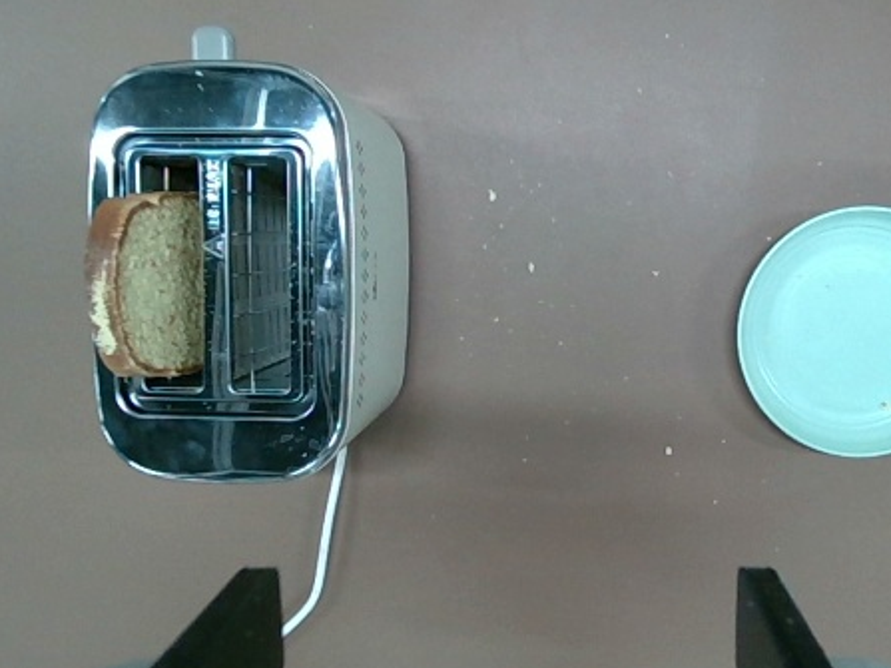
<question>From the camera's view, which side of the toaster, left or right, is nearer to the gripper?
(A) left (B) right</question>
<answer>(B)</answer>
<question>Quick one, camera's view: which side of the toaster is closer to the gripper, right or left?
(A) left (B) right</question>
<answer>(B)</answer>
